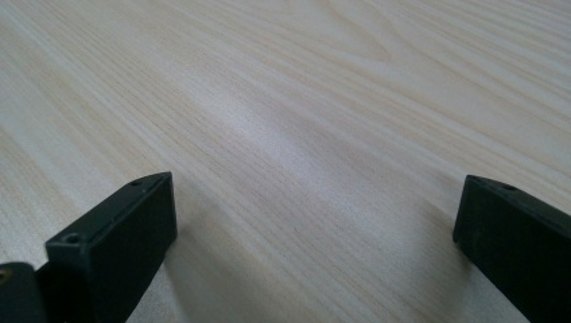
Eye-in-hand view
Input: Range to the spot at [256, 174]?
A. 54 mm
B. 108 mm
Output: B. 108 mm
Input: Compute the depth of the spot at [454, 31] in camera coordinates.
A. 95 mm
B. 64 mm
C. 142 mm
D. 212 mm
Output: C. 142 mm
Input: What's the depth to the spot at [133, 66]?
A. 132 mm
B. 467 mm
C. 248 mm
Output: A. 132 mm
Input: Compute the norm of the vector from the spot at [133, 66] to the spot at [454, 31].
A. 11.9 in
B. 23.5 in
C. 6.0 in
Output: C. 6.0 in
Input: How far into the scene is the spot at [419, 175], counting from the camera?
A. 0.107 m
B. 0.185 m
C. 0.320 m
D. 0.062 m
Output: A. 0.107 m
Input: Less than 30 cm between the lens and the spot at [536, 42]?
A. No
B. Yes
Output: B. Yes
